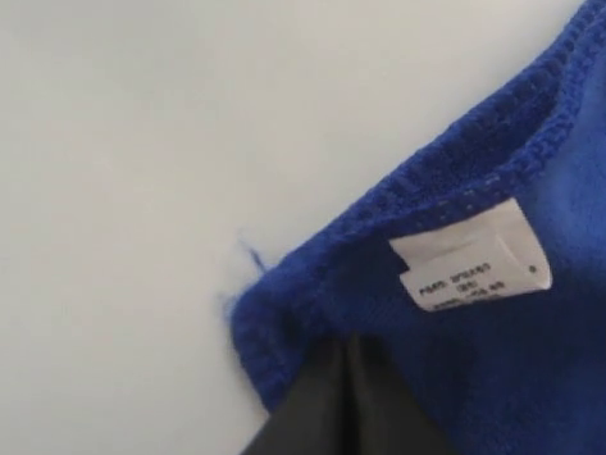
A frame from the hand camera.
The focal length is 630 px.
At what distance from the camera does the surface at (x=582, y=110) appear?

It's 13.6 centimeters away.

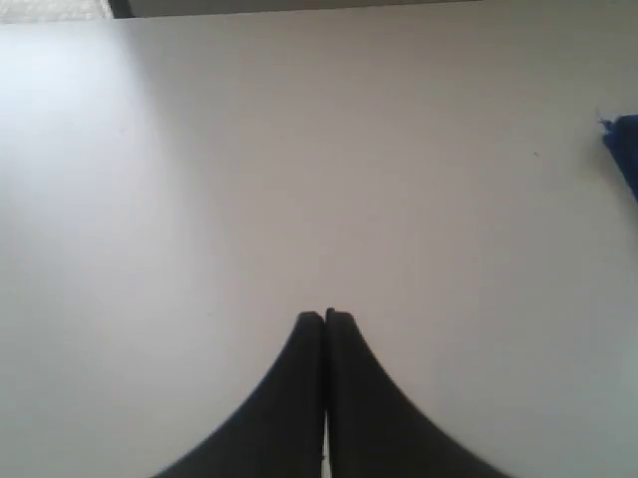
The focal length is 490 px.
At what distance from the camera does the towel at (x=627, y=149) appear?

It's 34.4 centimeters away.

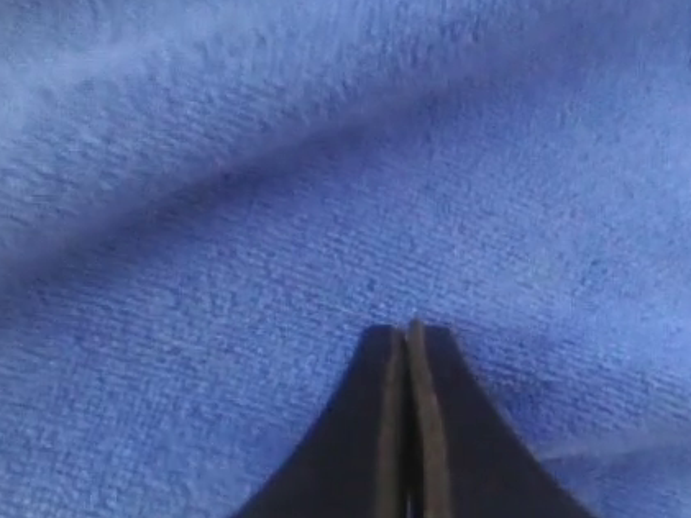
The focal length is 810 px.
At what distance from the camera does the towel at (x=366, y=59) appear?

It's 12.4 centimeters away.

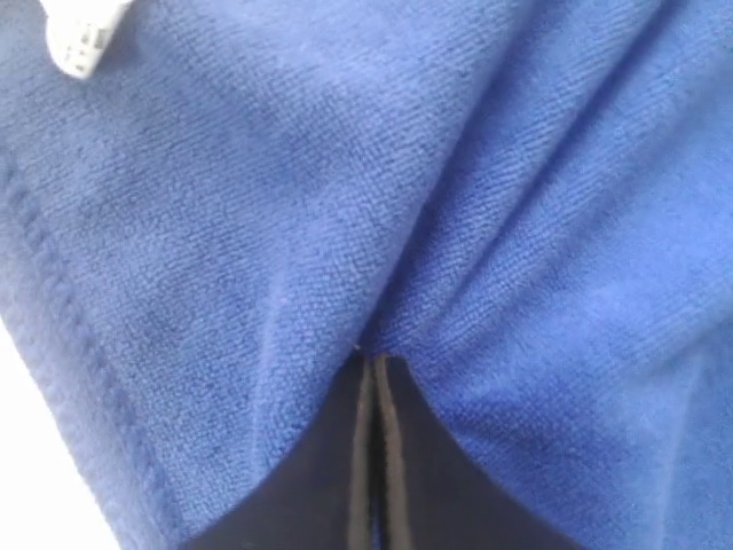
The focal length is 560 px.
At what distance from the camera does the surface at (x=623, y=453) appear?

It's 12.2 centimeters away.

